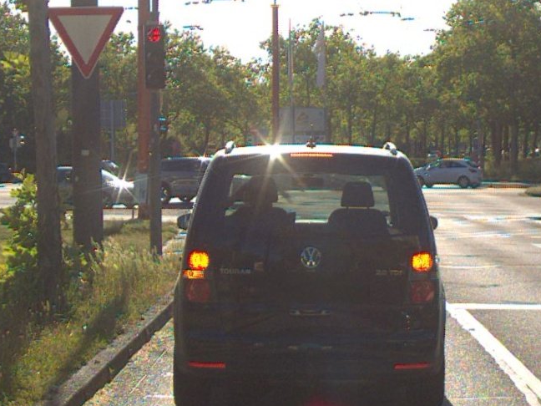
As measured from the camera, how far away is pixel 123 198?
4809 cm

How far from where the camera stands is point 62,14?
1444cm

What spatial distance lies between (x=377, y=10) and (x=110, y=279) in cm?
2382

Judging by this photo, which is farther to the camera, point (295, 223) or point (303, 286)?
point (295, 223)

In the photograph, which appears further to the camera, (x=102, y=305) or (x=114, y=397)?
(x=102, y=305)

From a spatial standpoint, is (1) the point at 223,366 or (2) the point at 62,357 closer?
(1) the point at 223,366

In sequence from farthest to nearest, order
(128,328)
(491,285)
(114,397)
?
(491,285), (128,328), (114,397)

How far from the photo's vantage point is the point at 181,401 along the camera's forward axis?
8.77 m

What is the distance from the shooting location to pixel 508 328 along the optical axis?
12.5 meters

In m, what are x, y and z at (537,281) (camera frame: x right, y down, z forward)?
(3.54, 1.00, 17.79)

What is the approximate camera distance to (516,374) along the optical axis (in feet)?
32.6

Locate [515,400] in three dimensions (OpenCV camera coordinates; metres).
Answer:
(1.61, 1.24, 8.85)

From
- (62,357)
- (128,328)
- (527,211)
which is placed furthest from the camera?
(527,211)

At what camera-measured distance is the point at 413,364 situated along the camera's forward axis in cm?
799

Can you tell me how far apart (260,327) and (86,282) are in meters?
4.99

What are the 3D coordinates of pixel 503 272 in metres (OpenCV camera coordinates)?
(3.34, 0.96, 19.29)

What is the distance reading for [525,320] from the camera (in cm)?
1335

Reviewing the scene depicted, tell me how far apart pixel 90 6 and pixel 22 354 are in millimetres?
5949

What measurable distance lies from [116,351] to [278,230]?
62.3 inches

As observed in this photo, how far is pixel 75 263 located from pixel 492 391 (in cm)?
516

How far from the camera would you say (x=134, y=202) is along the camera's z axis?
40177mm

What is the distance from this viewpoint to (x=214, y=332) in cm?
803

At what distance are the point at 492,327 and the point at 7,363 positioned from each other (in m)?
5.38
